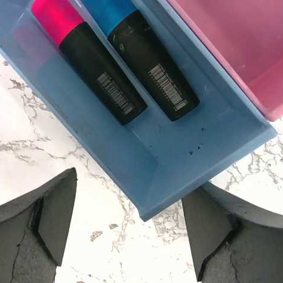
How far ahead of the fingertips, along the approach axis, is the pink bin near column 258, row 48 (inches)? 2.6 inches
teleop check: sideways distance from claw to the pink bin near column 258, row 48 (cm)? 8.7 centimeters to the right
